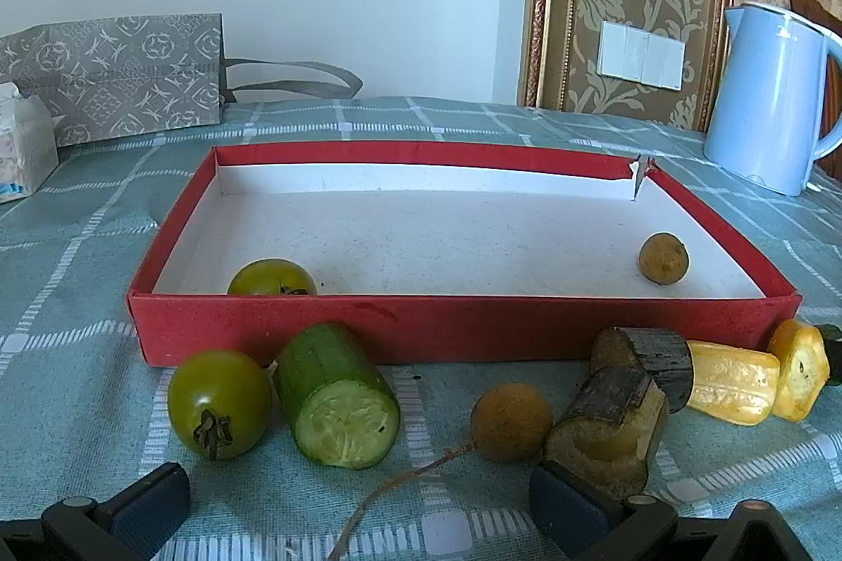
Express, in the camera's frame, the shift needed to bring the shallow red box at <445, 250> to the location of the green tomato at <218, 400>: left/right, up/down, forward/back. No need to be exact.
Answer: left: 9 centimetres, then down: 7 centimetres, then back: 13 centimetres
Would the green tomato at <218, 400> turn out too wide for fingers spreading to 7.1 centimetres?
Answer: no
